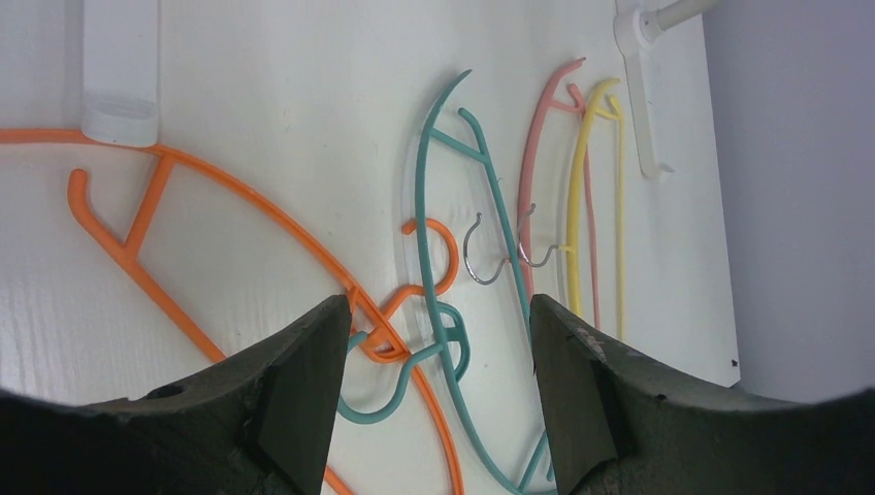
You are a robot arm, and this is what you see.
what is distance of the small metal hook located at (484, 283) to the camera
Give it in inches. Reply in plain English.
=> Relative to the camera, the small metal hook located at (484, 283) sits at a depth of 14.2 inches.
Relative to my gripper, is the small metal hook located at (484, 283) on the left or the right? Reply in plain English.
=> Horizontally, the small metal hook located at (484, 283) is offset from the gripper to the right.
